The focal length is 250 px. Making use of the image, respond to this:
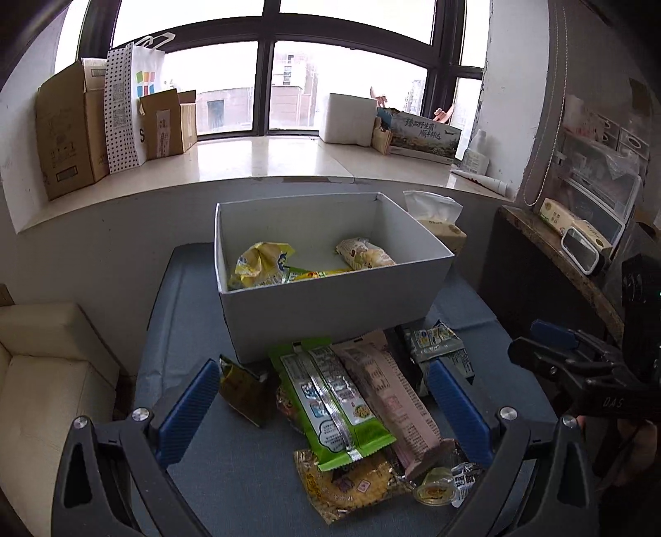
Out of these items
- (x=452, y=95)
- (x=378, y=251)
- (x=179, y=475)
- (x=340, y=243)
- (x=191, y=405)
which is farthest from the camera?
(x=452, y=95)

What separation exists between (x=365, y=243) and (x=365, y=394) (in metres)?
0.25

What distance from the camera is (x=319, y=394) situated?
0.24 m

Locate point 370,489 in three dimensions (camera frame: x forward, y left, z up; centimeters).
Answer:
(17.8, -4.1, -18.9)

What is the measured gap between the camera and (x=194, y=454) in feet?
0.64

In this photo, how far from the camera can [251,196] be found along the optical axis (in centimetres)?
44.4

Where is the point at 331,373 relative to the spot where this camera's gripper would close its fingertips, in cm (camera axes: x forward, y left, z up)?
(12.7, -0.6, -5.7)

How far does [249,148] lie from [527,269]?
1.17 meters

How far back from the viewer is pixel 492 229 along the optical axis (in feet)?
2.13

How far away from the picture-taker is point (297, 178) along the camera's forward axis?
0.45 m

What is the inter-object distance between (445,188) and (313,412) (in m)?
0.56

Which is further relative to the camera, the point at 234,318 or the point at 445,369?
the point at 234,318

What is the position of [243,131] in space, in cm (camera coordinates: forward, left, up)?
(80.1, 31.4, 59.0)

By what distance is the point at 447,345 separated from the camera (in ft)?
0.95

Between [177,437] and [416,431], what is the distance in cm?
21.6

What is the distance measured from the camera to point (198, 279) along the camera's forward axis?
394mm

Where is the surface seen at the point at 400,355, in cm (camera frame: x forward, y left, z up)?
(32.0, -9.9, -9.2)

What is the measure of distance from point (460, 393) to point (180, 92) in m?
1.08

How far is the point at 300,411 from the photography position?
223 mm

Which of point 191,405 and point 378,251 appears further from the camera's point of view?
point 378,251

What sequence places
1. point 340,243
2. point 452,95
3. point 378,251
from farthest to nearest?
1. point 452,95
2. point 340,243
3. point 378,251

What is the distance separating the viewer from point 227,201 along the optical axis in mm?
437

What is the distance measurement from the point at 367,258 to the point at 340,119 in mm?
582

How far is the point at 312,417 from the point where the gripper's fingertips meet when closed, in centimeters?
12.2

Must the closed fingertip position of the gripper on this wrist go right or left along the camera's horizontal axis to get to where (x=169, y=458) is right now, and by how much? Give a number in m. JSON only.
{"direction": "left", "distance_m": 0.050}

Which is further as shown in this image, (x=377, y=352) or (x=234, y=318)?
(x=377, y=352)

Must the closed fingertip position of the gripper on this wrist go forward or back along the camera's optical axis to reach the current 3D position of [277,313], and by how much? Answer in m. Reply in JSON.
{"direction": "forward", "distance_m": 0.120}
